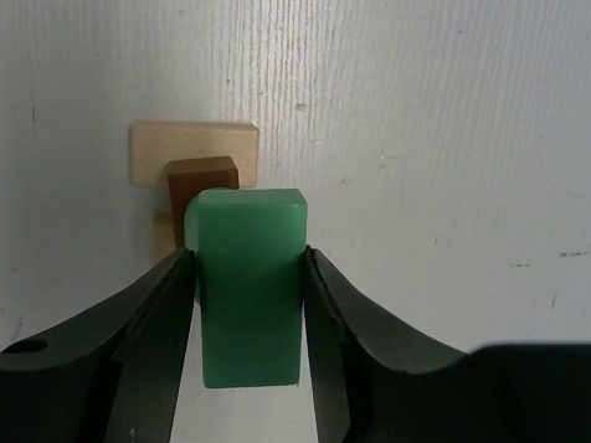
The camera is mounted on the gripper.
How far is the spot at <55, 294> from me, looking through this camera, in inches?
9.8 in.

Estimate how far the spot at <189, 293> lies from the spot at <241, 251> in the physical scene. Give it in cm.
1.9 cm.

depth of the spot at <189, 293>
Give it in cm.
13.8 cm.

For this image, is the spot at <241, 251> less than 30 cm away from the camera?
Yes.

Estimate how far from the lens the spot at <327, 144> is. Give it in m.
0.256 m.

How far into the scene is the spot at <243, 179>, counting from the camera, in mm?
238 mm.

